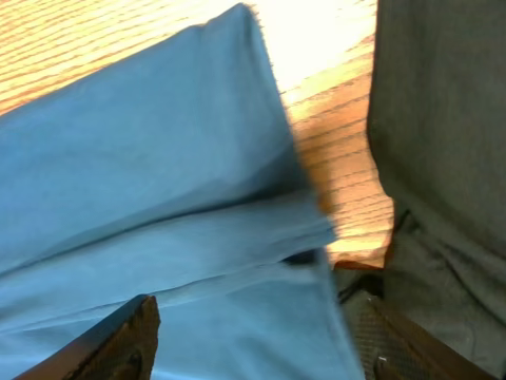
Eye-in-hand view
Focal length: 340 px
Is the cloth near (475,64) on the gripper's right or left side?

It's right for the cloth near (475,64).

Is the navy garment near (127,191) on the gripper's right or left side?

It's left for the navy garment near (127,191).

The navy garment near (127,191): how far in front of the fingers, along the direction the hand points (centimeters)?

14.4 centimeters more.

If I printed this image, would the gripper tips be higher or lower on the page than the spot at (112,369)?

The gripper tips are higher in the image.

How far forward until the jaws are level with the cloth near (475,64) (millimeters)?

Roughly 117 millimeters.

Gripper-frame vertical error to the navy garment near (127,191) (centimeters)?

The gripper should go 3.0 centimeters down.

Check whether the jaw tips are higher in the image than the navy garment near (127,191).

No.

